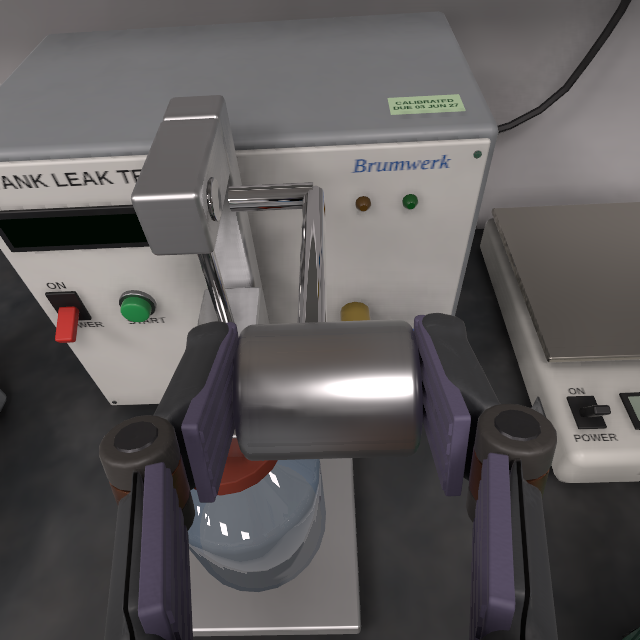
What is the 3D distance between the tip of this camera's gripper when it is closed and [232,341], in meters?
0.028

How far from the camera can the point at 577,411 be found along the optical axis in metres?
0.432

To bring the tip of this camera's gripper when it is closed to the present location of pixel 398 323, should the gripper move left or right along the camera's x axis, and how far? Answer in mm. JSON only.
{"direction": "right", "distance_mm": 20}

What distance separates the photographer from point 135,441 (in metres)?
0.098

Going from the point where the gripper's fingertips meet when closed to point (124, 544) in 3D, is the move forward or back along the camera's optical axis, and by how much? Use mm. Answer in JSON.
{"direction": "back", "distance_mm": 48}

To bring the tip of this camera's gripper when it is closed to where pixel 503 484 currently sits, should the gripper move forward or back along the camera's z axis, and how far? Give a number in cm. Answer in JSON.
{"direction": "back", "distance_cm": 4.9}

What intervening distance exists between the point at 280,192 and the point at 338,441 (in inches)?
5.03

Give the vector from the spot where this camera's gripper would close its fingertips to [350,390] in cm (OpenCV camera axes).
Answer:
(0.6, 0.2, -0.8)

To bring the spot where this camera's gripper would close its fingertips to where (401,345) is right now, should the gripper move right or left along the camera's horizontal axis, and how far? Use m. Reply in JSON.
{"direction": "right", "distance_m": 0.020}

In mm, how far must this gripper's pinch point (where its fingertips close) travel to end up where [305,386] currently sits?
9

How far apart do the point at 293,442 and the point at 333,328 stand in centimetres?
3.3

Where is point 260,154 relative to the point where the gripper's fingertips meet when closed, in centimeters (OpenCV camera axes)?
(-3.7, -11.4, 15.8)

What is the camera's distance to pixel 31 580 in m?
0.419

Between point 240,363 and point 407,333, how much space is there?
0.150 ft

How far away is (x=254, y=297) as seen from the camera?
0.331 meters

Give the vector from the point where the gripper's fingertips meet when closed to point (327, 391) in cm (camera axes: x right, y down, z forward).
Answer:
(0.0, 0.2, -0.8)

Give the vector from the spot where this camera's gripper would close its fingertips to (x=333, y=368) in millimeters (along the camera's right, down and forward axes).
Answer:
(2, -4, -6)

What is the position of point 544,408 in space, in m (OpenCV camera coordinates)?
(0.209, 0.082, 0.461)

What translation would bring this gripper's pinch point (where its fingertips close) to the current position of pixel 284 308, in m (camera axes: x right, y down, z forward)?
(-0.030, -0.025, 0.260)

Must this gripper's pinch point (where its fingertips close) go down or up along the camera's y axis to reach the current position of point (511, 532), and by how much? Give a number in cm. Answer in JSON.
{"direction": "down", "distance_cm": 1.7}
